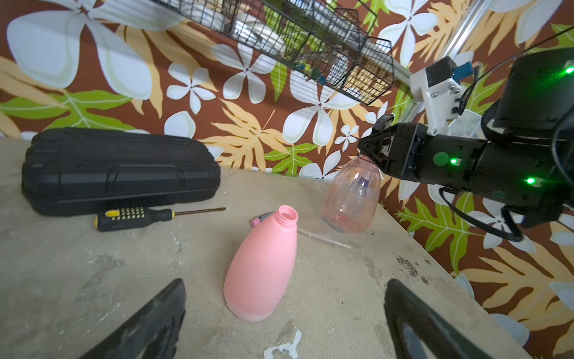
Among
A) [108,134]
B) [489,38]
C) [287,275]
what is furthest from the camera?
[489,38]

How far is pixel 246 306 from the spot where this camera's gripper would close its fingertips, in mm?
190

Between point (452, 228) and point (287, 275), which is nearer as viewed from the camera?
point (287, 275)

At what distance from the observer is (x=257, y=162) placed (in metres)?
0.61

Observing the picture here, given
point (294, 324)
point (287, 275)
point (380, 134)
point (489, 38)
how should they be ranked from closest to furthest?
point (287, 275), point (294, 324), point (380, 134), point (489, 38)

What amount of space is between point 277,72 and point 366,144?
0.959ft

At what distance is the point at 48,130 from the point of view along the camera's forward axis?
0.962ft

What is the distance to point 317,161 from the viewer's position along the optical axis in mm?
713

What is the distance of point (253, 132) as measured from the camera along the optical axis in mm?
556

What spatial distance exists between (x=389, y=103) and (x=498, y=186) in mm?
588

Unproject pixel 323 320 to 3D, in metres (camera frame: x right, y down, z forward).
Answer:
(0.058, 0.204, 0.307)

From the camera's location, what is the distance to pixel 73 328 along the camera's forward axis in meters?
0.20

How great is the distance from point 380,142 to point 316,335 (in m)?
0.28

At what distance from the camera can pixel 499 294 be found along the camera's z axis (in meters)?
0.52

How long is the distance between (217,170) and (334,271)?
0.973 feet

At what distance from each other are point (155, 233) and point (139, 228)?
23mm

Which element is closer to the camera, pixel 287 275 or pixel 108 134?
pixel 287 275

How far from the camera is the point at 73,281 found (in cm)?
22.4

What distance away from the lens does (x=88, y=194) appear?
26.5 centimetres

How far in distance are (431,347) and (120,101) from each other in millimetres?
542

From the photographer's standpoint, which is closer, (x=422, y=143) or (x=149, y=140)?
(x=422, y=143)

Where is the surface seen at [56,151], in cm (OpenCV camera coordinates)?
(-30.8, -3.3, 26.8)

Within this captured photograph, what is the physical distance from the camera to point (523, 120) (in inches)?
6.82

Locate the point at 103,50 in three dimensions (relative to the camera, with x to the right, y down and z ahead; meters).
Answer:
(-0.320, -0.209, 0.353)

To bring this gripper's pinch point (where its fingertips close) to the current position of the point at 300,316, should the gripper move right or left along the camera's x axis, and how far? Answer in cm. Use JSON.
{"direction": "right", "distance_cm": 2.1}

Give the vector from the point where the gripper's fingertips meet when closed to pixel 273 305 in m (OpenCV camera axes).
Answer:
(-0.016, 0.104, 0.164)

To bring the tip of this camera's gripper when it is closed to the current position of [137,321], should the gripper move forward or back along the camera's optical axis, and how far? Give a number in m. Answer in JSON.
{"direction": "back", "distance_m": 0.027}
